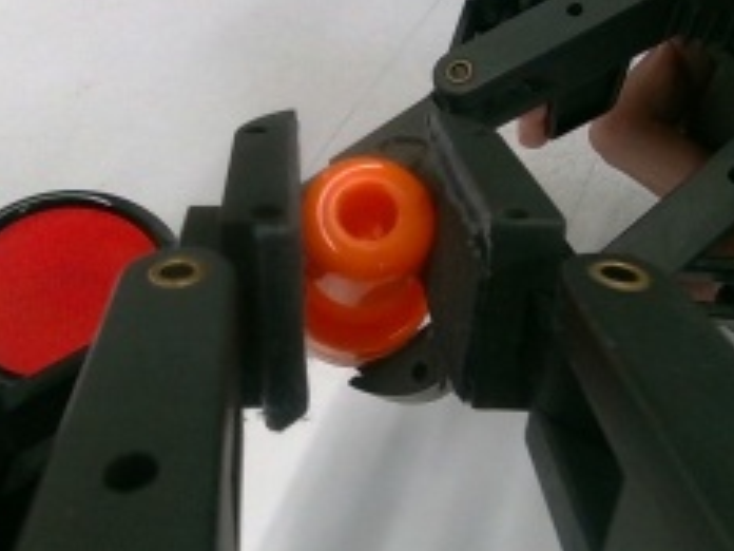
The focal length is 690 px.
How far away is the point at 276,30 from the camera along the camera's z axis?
280mm

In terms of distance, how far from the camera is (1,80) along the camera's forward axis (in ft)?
0.766

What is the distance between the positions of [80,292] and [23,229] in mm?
27

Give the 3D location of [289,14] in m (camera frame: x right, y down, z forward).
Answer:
(-0.033, -0.112, 0.287)

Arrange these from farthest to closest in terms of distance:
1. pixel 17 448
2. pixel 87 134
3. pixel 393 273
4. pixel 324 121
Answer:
pixel 324 121 > pixel 87 134 > pixel 393 273 > pixel 17 448

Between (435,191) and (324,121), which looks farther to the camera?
(324,121)

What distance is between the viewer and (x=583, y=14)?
0.407ft

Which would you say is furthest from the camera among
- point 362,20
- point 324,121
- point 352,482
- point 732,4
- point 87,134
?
point 362,20

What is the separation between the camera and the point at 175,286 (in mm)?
72

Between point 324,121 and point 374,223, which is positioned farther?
point 324,121

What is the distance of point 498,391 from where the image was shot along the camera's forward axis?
0.091 meters

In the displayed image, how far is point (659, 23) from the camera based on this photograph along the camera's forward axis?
0.130 meters

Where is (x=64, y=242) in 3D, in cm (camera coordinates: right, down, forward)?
(-8.8, -1.0, 19.3)

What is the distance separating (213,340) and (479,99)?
0.083m

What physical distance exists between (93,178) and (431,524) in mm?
149

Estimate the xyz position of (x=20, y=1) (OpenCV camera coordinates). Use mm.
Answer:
(-138, -109, 256)

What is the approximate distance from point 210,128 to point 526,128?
0.126 metres

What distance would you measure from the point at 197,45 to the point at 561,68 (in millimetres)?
177

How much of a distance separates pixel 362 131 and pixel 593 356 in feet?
0.661

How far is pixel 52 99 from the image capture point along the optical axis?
0.234m

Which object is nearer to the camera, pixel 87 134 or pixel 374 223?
pixel 374 223

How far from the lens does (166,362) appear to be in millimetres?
62

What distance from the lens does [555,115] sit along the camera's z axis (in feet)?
0.504
